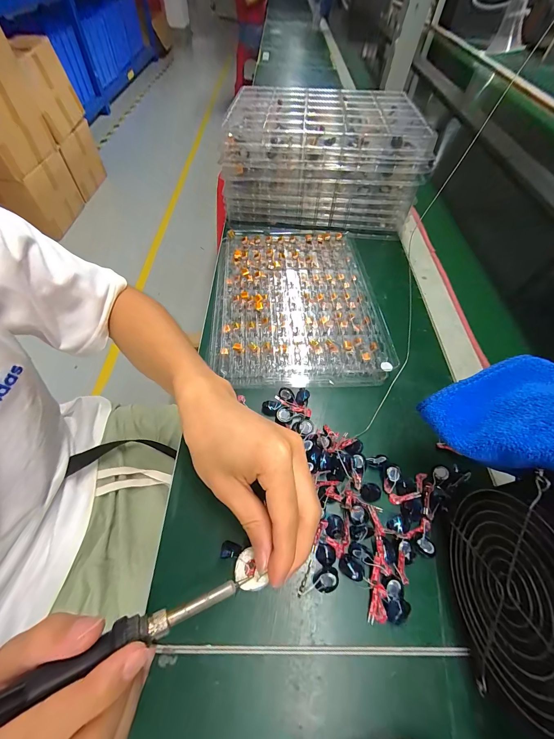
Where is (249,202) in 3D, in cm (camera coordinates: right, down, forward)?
(-4.3, -26.7, 45.1)

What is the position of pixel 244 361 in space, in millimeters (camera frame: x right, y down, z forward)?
(-37, -9, 317)

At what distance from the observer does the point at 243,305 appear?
0.361 meters

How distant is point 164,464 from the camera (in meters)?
0.456

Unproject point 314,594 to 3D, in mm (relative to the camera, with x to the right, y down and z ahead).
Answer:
(29, 173, 217)

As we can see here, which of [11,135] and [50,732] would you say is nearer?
[50,732]

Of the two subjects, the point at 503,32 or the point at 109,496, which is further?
the point at 503,32

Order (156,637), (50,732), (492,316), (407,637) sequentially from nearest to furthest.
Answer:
(50,732) → (156,637) → (407,637) → (492,316)

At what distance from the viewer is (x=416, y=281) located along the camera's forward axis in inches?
16.64

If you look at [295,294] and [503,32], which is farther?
[503,32]

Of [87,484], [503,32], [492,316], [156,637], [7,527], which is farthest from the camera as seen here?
[503,32]

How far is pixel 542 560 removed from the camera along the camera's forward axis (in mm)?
156

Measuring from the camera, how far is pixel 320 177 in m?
0.413

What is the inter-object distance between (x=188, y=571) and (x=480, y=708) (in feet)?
0.720

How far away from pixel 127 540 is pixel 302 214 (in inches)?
21.55

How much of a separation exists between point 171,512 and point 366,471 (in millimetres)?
179

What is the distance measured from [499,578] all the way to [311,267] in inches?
14.38

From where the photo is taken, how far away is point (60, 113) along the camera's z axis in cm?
161.9

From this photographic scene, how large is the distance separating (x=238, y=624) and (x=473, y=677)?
16.5cm

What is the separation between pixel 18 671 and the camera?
14.7 cm

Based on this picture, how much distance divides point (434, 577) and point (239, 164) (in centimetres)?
53.2

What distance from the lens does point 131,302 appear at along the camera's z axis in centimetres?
33.1

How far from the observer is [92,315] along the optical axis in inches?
12.25
